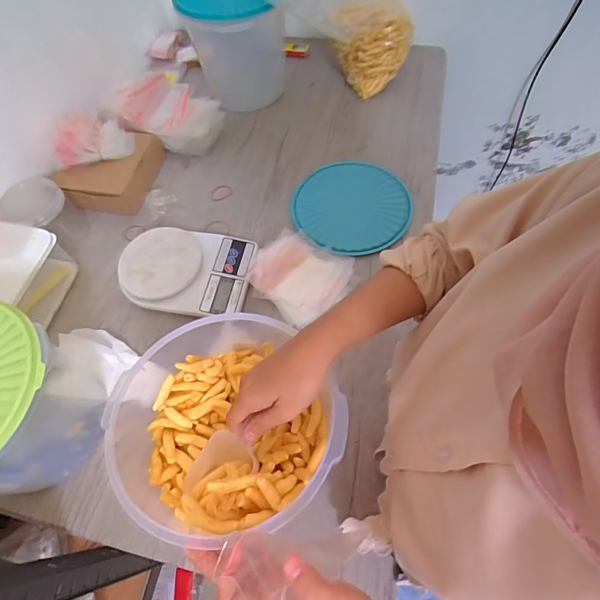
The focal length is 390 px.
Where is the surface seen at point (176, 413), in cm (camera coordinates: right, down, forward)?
(-13.1, 12.1, 41.4)

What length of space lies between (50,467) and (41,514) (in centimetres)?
5.9

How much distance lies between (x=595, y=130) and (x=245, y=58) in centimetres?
93.8

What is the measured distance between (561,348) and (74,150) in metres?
0.79

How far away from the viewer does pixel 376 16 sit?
0.73 metres

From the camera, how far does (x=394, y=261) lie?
395 millimetres

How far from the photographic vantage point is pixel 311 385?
1.079 feet

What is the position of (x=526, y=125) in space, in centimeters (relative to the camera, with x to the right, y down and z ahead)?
(62.9, -48.3, 107.8)

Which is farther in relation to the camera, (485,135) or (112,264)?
(485,135)

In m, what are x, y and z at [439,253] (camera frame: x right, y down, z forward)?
(0.138, -0.046, 0.385)

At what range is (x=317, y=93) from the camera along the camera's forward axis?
85.5cm

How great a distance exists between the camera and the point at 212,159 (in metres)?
0.76

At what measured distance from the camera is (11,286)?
601 mm

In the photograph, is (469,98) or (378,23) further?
(469,98)

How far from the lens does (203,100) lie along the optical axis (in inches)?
31.21

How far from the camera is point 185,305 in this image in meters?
0.60

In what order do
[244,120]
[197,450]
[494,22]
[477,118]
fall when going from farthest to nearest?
[477,118], [494,22], [244,120], [197,450]

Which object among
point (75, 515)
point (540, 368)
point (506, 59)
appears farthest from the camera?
point (506, 59)

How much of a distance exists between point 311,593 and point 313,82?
0.91 m

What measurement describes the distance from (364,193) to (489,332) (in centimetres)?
48.2

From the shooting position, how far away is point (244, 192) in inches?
29.62

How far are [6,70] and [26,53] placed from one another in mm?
65

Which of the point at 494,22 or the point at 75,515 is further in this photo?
the point at 494,22
